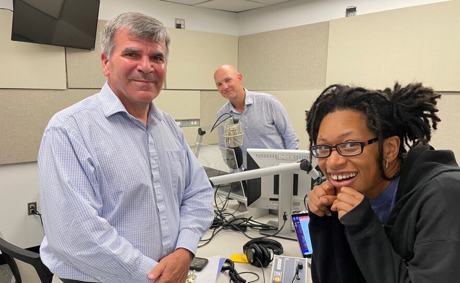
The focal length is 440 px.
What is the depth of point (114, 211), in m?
1.267
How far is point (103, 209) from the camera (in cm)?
126.9
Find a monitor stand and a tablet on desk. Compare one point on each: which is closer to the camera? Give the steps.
Monitor stand: pixel (282, 210), depth ≈ 182.4 cm
Tablet on desk: pixel (302, 233), depth ≈ 154.6 cm
Comparison: 154.6 < 182.4
Closer to the camera: tablet on desk
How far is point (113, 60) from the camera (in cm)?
134.6
